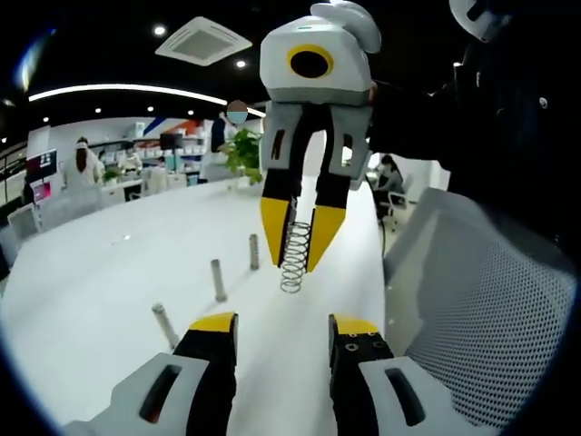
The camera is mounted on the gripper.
Depth-wise, how much farther is the point at (394, 261) than the point at (267, 229) in metres? Answer: about 0.182m
Tell me how far into the scene the point at (288, 338) sits, measured from the camera. Answer in metres. Answer: about 0.177m
Estimate the distance that separates the point at (267, 229) and the point at (193, 106). Answer in metres. Answer: about 5.618m
Find which of the point at (193, 106) and the point at (307, 205) lies farther from the camera. Answer: the point at (193, 106)
